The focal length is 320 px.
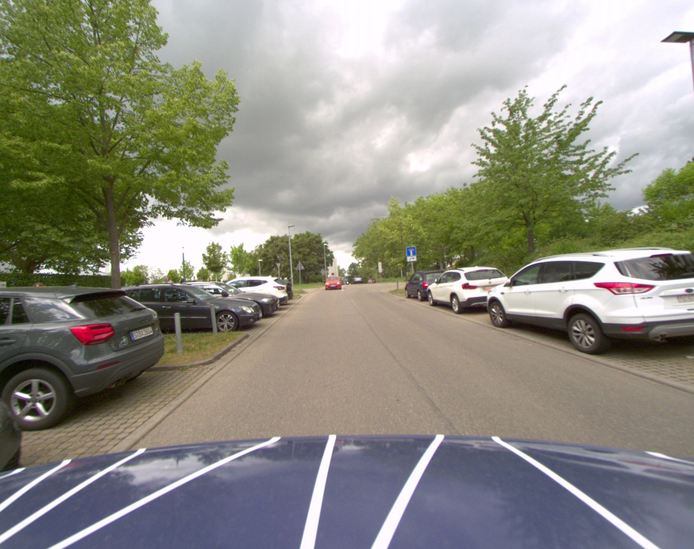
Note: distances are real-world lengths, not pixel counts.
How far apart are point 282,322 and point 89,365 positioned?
835 centimetres

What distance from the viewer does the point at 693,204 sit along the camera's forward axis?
10.1 meters

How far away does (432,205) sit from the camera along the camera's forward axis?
4915 centimetres

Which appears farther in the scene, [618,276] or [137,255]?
[137,255]

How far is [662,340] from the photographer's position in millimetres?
4651

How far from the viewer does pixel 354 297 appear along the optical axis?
22.6m

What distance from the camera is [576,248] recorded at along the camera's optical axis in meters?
12.5

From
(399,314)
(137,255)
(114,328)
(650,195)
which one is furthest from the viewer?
(650,195)

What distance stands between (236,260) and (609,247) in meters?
37.0

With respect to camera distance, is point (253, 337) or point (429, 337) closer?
point (429, 337)

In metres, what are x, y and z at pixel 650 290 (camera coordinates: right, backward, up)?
(4.32, -4.76, -0.23)

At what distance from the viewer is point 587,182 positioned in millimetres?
13441

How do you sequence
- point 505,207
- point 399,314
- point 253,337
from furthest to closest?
point 505,207
point 399,314
point 253,337

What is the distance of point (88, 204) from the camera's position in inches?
252

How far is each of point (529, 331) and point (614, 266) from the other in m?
3.22

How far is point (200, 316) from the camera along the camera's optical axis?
28.5 ft

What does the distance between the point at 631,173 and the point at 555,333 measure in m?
11.6

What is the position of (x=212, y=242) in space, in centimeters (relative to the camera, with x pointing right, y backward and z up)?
(-1338, -3097, 321)

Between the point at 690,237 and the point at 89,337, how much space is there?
13.7 meters

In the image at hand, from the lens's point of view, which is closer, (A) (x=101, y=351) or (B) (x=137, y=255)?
(A) (x=101, y=351)

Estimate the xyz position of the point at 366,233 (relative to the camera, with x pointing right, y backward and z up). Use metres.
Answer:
(4.13, -70.84, 9.08)

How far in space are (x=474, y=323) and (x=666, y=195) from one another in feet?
187

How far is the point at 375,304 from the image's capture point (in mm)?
16665
